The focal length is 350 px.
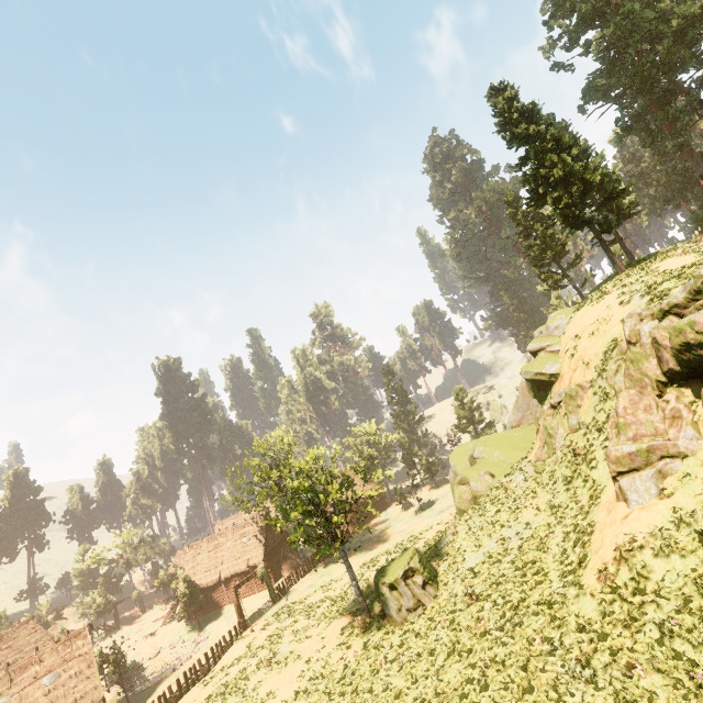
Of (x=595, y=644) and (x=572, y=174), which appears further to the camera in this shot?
(x=572, y=174)

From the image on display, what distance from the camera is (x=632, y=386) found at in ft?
50.3

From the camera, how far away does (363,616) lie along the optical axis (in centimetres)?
2166

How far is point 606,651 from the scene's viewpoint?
31.8ft

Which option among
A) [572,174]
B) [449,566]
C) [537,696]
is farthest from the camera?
[572,174]

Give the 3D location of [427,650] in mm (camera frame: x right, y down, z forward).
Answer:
(3198, 12541, 14727)

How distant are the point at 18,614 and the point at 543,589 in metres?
107

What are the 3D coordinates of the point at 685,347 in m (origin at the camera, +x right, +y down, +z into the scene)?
(11.24, -0.13, 11.81)

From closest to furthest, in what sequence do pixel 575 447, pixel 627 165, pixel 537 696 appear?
pixel 537 696
pixel 575 447
pixel 627 165

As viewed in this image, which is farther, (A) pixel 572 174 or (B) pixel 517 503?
(A) pixel 572 174

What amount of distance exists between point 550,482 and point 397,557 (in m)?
9.76

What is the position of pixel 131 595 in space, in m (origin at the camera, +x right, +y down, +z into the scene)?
(-35.99, 39.94, 57.44)

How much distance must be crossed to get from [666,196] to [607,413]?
178 ft

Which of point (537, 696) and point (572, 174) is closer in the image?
point (537, 696)

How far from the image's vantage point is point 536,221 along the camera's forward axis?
39688 mm

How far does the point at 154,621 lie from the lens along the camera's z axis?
164 ft

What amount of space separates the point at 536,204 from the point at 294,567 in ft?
149

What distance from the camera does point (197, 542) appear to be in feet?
161

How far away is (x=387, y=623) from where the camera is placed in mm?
18969

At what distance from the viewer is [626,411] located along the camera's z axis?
13992mm

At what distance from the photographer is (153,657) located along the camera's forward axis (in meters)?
39.1

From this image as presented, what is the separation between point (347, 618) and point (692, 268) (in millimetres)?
28044

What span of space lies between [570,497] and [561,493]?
83 cm
